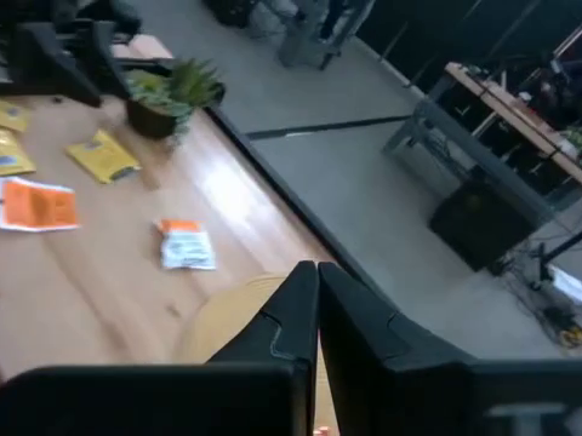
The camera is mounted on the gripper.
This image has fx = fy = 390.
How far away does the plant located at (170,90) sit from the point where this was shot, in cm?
55.9
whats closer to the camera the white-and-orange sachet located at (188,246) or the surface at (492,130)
white-and-orange sachet located at (188,246)
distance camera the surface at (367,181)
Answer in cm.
276.4
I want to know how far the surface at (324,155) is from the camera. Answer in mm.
2700
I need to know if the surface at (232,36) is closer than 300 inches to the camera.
yes
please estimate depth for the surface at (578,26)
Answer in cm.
371.5
